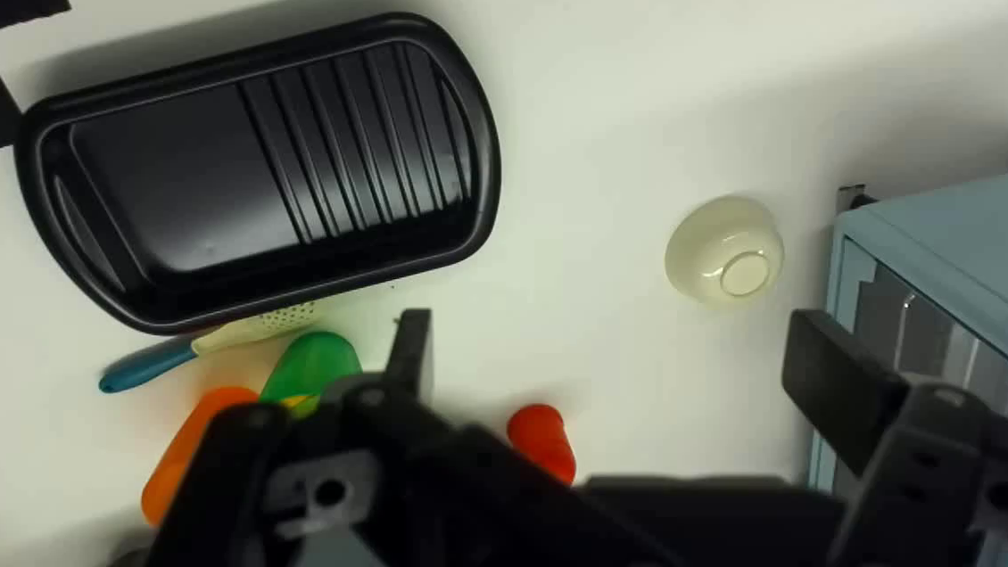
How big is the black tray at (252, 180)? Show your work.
Physical size ≈ 25.7 cm
Edge pixels: (40, 234), (492, 120)
Size in the image = √((492 - 40)² + (234 - 120)²) = 466 px
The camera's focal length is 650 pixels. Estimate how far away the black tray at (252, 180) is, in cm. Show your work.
Depth = focal length · physical size / size in the image = 650 · 25.7 / 466 = 35.8 cm
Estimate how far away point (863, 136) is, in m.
0.439
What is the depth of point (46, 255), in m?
0.398
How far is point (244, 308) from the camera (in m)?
0.406
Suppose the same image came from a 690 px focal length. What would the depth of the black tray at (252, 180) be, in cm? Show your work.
Depth = focal length · physical size / size in the image = 690 · 25.7 / 466 = 38.1 cm
